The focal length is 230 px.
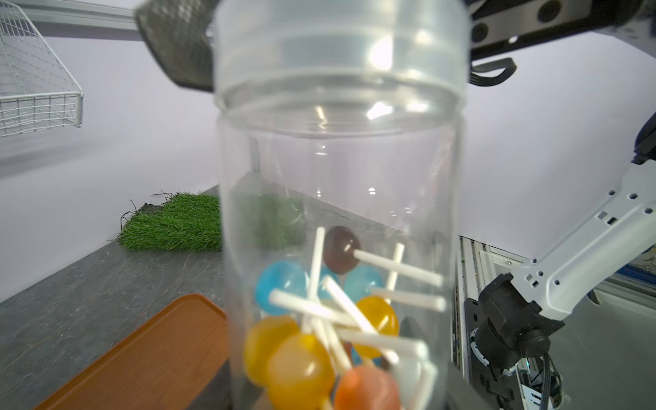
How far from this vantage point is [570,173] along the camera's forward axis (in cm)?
52.3

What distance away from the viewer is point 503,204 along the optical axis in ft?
1.963

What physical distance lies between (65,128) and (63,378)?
0.378 m

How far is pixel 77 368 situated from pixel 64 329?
0.078 m

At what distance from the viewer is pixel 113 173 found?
491mm

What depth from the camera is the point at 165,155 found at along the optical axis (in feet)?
1.910

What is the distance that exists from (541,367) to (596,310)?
260mm

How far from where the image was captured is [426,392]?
0.066 meters

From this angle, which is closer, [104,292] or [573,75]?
[104,292]

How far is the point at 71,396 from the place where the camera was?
287 mm

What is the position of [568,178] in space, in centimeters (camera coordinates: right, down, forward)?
(54.7, -5.1, 53.0)

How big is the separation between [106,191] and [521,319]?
0.764m

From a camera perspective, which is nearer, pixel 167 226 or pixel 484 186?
pixel 167 226

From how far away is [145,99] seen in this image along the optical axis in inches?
20.12

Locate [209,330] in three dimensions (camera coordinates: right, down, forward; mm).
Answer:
(-194, 193, 369)

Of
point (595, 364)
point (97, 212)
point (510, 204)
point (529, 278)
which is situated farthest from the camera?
point (510, 204)

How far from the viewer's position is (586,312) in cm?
49.1
